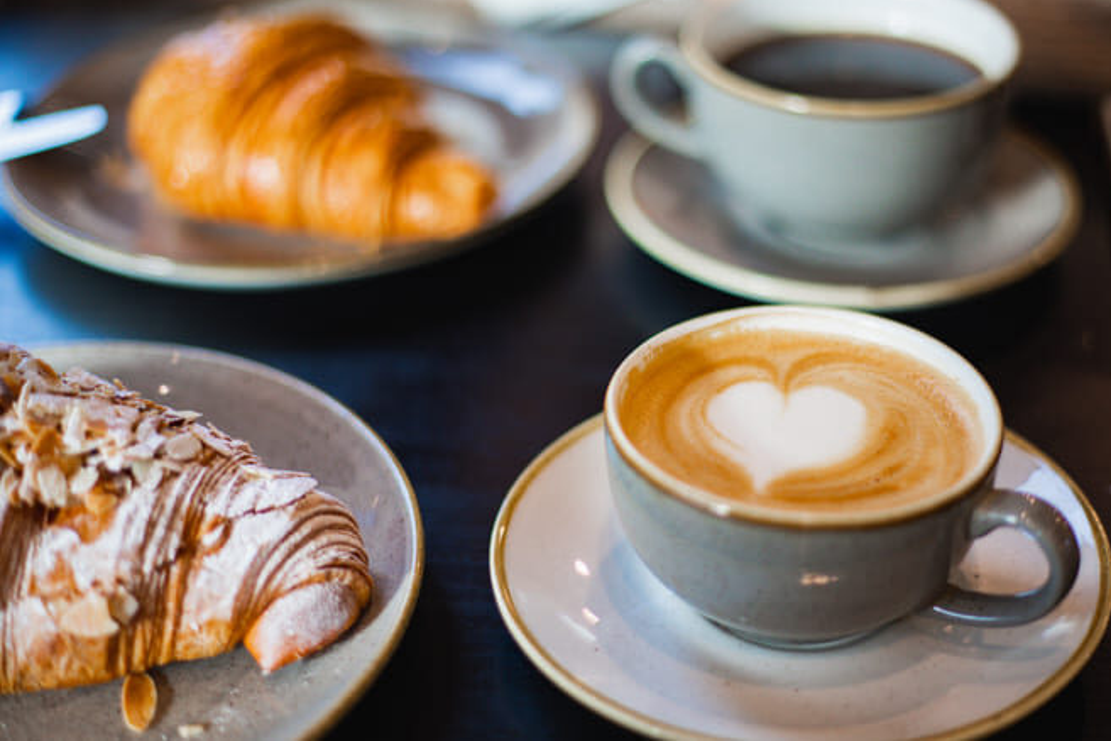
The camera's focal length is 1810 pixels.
| the white saucer located at [848, 274] ↔ the gray ceramic cup located at [827, 547] distance (cm) | 19.8 |
| the white saucer located at [848, 274] depth from viewpoint (cm) | 59.4 |
| the gray ceramic cup located at [827, 547] camera depth (cm) | 41.1 |
| camera-to-plain croissant located at [300, 134] distance (cm) | 65.0 |
| estimated depth of point [371, 200] (cm) | 63.4 |
| estimated depth of point [66, 437] (cm) | 43.7 |
| the plain croissant located at [300, 134] distance from point [66, 437] (cm) | 23.6 |
| point [941, 439] distance from lens (cm) | 44.8 |
